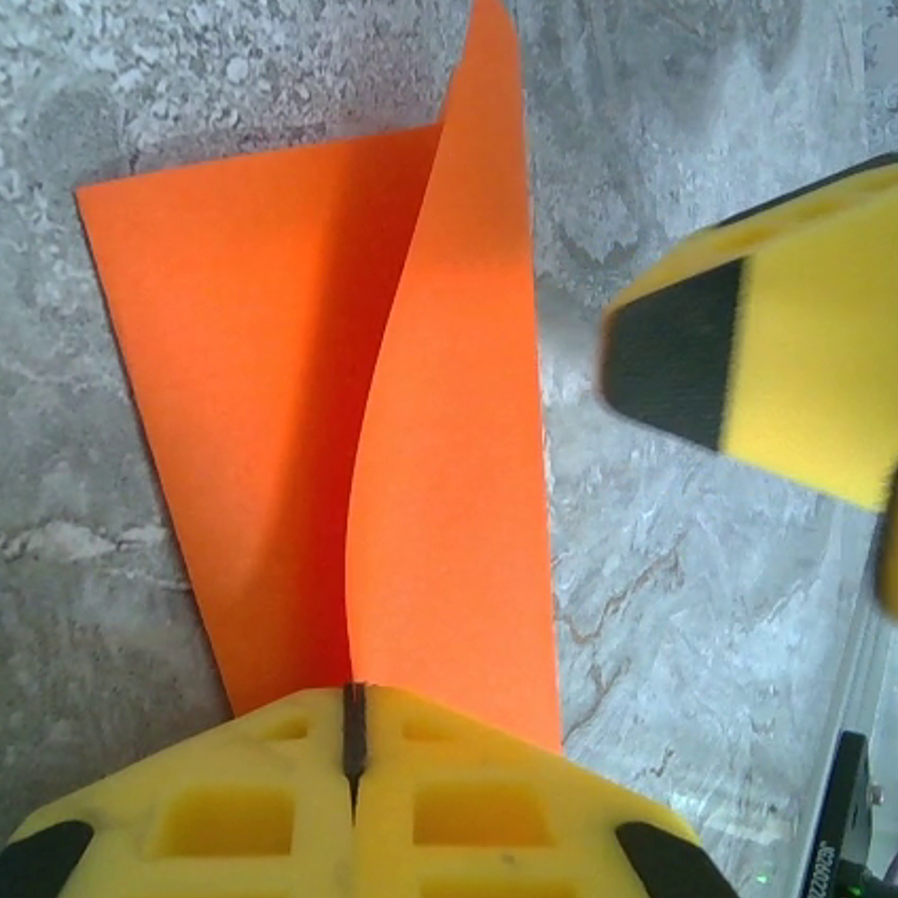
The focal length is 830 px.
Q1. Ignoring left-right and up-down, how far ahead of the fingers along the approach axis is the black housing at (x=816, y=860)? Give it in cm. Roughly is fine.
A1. 17 centimetres ahead.

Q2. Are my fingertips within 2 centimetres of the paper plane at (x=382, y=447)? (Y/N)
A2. N.

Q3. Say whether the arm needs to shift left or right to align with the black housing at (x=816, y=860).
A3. Should be right.

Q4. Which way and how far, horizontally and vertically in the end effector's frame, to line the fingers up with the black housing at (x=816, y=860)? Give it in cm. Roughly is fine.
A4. You'd move 20 centimetres to the right and 25 centimetres down.

